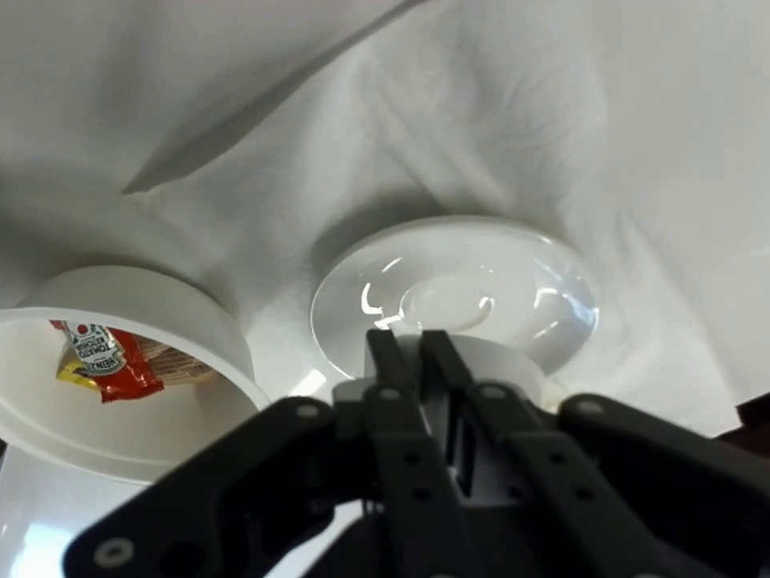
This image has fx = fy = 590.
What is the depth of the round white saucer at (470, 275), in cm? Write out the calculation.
Real size ≈ 11.1 cm
Edge pixels: (314, 298), (593, 293)
Apparent size = √((593 - 314)² + (298 - 293)²) = 279 px
Depth = focal length × real size / apparent size = 590 × 11.1 / 279 = 23.5 cm
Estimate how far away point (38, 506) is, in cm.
51.5
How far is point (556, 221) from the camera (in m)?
0.223
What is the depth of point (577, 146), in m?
0.200
